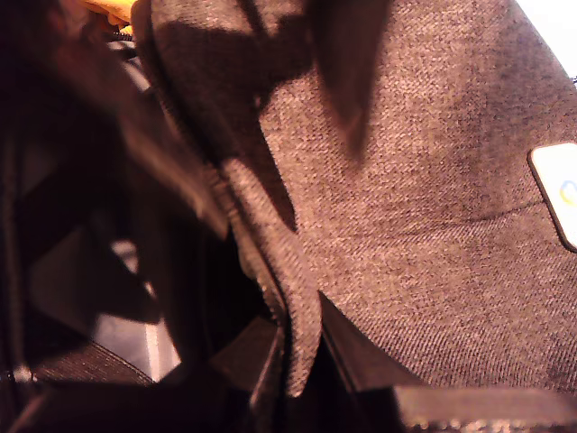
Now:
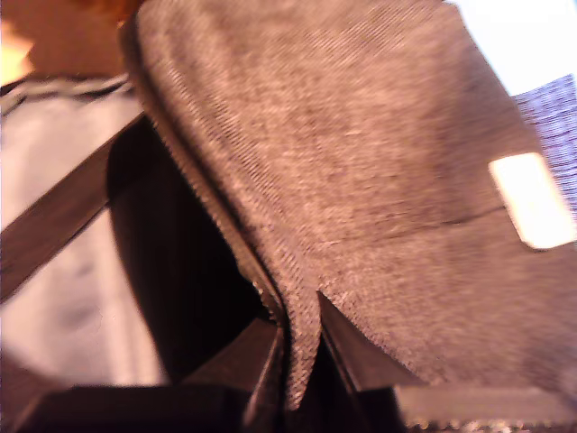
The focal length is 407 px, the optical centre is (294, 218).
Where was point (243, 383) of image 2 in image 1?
on the gripper
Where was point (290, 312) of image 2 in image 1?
moved
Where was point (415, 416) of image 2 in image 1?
on the gripper
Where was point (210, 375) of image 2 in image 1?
on the gripper
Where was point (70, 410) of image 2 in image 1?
on the gripper
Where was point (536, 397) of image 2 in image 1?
on the gripper
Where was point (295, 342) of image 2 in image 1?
moved
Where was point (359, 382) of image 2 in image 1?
on the gripper
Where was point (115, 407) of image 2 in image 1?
on the gripper
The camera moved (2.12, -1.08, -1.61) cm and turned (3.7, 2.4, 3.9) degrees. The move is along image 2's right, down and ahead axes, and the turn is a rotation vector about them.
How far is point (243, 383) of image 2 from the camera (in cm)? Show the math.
Same point in image 1: it moves with the camera, so can't triangulate
Estimated depth ≈ 7.8 cm
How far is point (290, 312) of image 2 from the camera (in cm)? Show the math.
Same point in image 1: it moved, so can't triangulate
Estimated depth ≈ 9.8 cm
